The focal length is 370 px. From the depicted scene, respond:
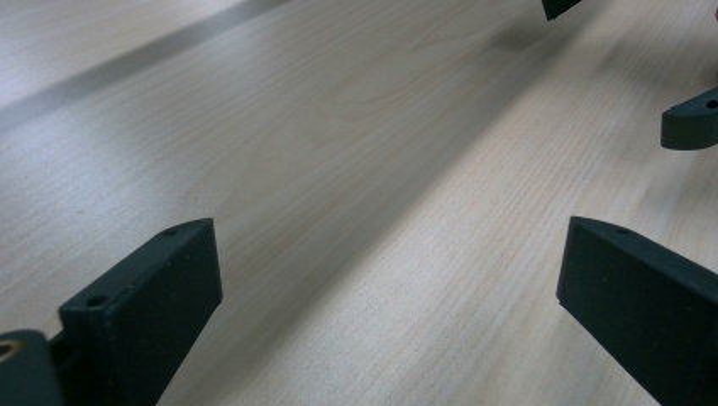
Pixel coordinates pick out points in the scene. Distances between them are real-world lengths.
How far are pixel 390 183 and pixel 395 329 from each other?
7.9 centimetres

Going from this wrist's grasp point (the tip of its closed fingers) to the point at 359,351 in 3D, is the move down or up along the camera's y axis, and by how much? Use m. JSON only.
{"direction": "down", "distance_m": 0.050}

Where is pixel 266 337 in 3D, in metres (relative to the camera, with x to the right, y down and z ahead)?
(-0.035, 0.052, 0.141)

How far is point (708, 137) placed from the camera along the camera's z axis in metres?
0.168

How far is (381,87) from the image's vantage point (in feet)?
0.822

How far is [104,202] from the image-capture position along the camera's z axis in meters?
0.183

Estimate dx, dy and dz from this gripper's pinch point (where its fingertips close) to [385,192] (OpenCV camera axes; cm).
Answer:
(0.4, -1.2, 8.0)

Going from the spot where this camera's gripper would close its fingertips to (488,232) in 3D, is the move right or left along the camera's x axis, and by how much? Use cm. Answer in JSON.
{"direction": "right", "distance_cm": 5.2}

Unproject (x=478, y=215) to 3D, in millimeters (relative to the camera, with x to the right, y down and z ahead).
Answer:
(60, 7, 181)

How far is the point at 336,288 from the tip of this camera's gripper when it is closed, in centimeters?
5.5

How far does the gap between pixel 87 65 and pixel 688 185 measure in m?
0.390

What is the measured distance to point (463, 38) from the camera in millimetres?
289

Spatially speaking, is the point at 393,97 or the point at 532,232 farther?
the point at 393,97

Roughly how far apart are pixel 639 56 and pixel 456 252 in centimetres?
22.3

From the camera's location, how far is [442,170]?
0.666ft

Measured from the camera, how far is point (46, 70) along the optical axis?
0.268m

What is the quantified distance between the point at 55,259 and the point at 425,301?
0.540ft

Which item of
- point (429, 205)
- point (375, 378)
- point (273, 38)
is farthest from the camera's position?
point (273, 38)

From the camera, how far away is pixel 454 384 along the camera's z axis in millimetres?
132

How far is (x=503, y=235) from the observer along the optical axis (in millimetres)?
173

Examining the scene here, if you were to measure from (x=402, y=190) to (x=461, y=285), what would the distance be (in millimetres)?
59

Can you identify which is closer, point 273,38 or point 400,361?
point 400,361

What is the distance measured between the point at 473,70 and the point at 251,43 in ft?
0.556

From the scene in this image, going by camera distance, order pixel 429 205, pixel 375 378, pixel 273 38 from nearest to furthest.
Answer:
pixel 375 378 → pixel 429 205 → pixel 273 38

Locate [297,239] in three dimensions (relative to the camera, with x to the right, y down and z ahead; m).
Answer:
(-0.028, 0.017, 0.170)

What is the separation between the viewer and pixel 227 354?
13.8 centimetres
